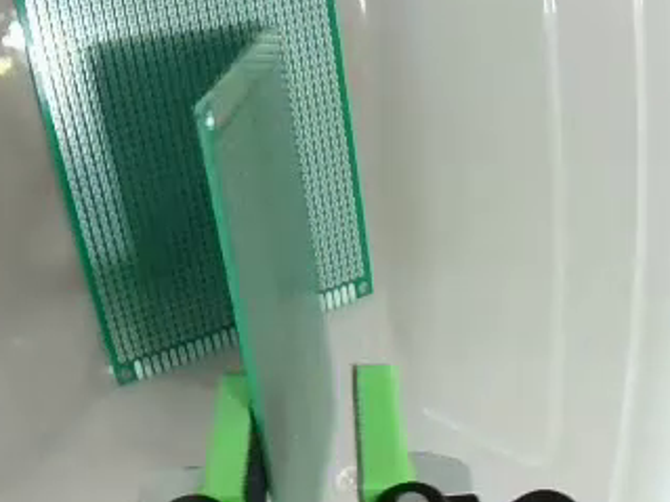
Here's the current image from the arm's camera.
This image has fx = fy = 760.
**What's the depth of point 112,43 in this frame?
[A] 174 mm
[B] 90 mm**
[A]

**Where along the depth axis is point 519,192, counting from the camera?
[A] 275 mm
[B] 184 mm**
[B]

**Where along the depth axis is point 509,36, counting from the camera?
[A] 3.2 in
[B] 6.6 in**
[B]

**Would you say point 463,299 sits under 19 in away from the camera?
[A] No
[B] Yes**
[B]

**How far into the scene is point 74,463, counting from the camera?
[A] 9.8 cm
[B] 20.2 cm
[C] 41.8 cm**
[B]

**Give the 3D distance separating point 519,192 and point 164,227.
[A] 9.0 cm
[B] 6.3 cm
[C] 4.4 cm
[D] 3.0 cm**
[A]

